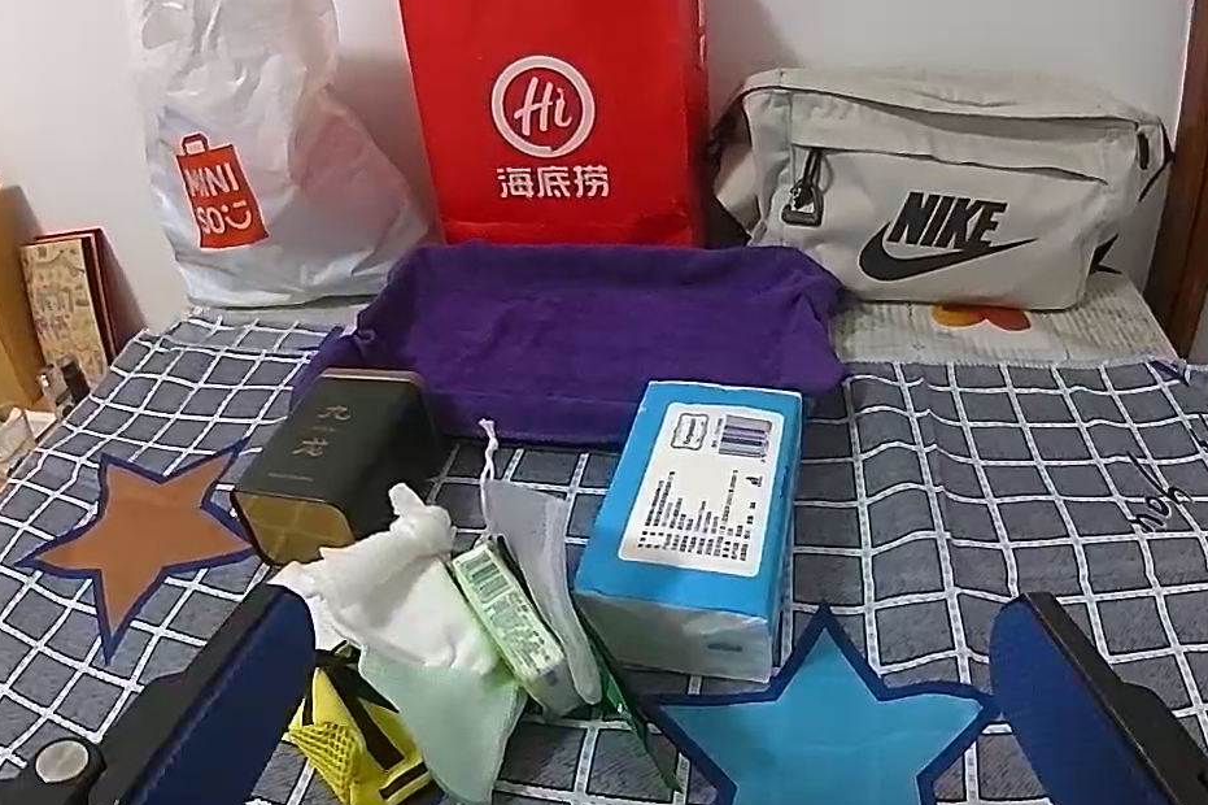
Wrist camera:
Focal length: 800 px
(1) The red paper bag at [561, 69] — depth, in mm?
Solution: around 588 millimetres
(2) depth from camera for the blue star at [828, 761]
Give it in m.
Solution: around 0.312 metres
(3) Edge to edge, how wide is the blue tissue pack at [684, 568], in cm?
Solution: around 9.1 centimetres
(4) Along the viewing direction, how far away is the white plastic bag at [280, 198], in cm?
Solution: around 58.7 centimetres
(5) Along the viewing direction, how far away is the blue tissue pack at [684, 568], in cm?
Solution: around 34.5 centimetres
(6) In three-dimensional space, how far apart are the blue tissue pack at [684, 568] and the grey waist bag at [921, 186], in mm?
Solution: around 380 millimetres
